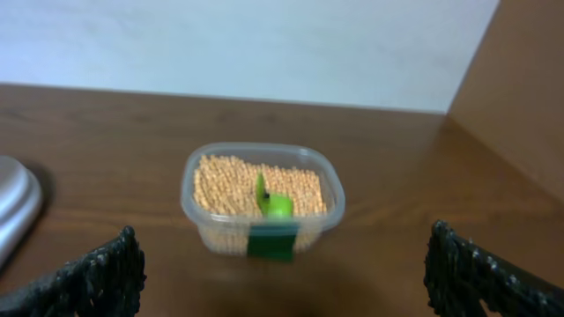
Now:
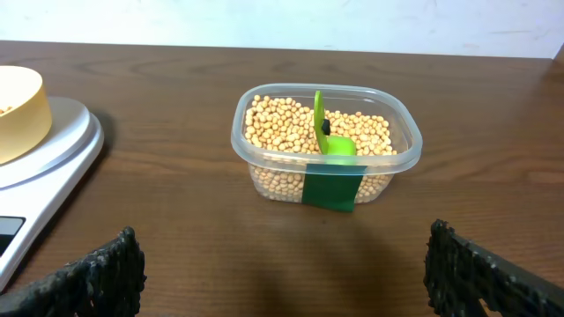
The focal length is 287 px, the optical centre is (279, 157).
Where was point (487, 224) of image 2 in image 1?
[399, 262]
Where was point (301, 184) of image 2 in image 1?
[246, 242]
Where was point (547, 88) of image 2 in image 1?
[441, 139]
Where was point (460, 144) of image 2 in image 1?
[378, 191]
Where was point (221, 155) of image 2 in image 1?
[168, 209]
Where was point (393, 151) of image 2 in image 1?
[323, 205]
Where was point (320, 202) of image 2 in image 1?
[263, 256]
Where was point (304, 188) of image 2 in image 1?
[248, 245]
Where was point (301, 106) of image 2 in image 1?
[244, 163]
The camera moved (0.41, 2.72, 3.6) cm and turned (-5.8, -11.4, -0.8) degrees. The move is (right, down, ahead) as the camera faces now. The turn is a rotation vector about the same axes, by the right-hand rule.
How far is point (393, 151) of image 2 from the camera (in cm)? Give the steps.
In image 1: (323, 205)
Lens distortion: small
Corrected for the turn = (323, 205) rotated by (5.8, 11.4, 0.8) degrees = (383, 178)
Disparity in y = 178 - 151 = 27 px
Pixels from centre = 178 - 157 = 21 px
Depth = (focal length * move down - pixels from centre * move ahead) / disparity = (287 * 2.72 - 21 * 3.6) / 27 = (780.64 - 75.6) / 27 = 705.04 / 27 = 26.1 cm
